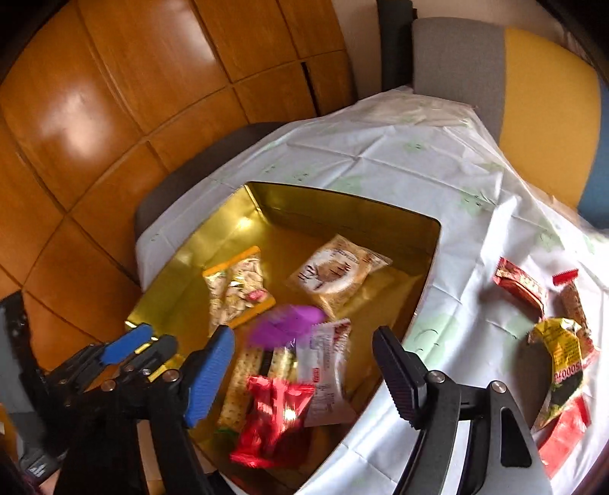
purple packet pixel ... (286, 324)
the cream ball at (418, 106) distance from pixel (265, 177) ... not visible
